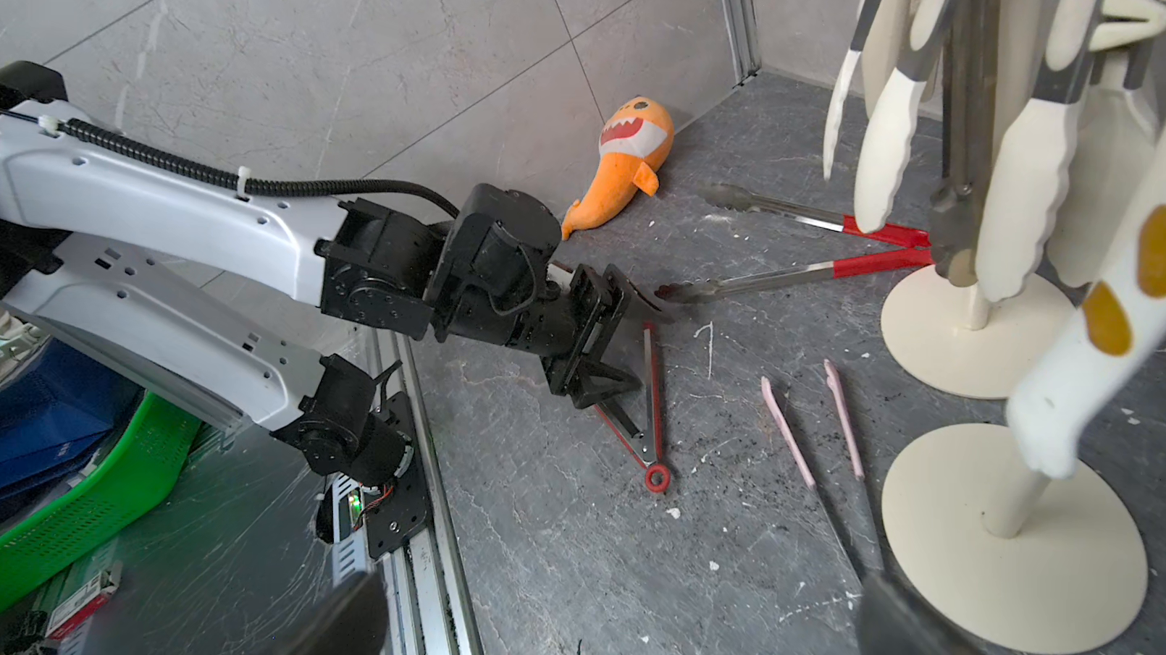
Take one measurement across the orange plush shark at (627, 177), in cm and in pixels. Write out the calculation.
Actual size ≈ 8.7 cm
Opposite edges: (599, 166), (656, 190)
Apparent size = √((656 − 599)² + (190 − 166)²) = 62 px
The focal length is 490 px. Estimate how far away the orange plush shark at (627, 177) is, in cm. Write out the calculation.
Distance = focal length × actual size ÷ apparent size = 490 × 8.7 ÷ 62 = 68.8 cm
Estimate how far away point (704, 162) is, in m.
0.711
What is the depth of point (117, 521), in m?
0.664
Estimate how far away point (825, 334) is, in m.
0.465
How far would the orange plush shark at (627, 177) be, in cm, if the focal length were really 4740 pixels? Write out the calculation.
Distance = focal length × actual size ÷ apparent size = 4740 × 8.7 ÷ 62 = 665.1 cm
